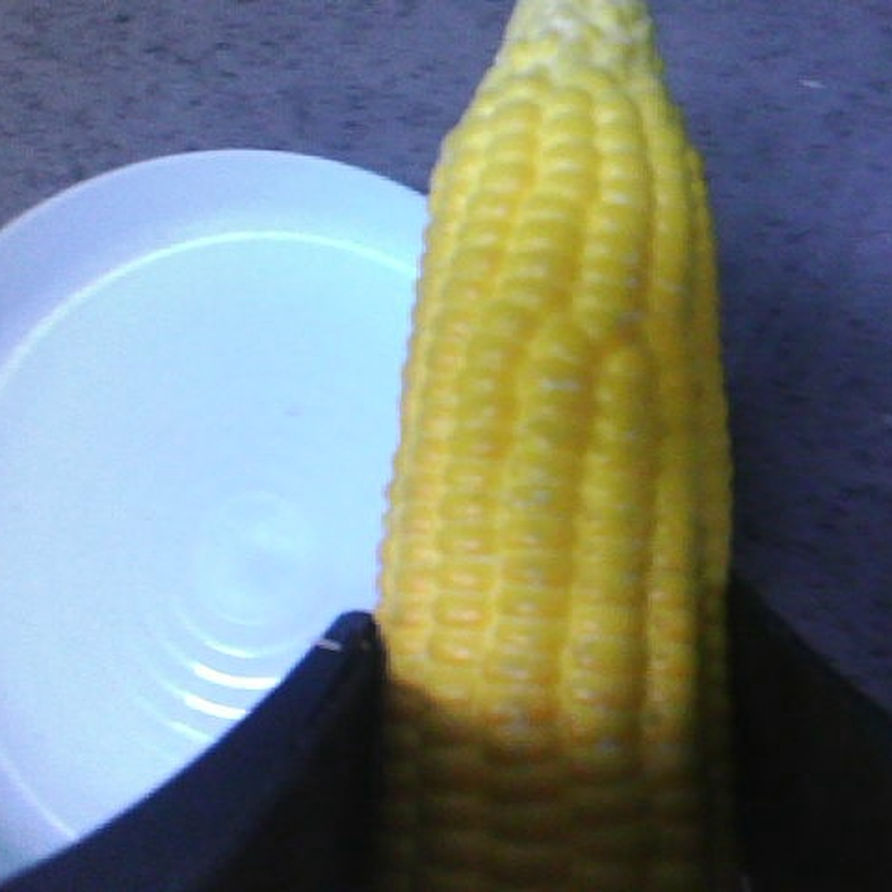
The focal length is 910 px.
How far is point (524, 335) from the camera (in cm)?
10.2
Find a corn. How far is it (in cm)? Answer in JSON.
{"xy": [556, 543], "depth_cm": 9.6}
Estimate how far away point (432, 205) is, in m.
0.119
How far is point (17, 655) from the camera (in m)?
0.219
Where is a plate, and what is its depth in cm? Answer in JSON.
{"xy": [177, 342], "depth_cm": 22.8}
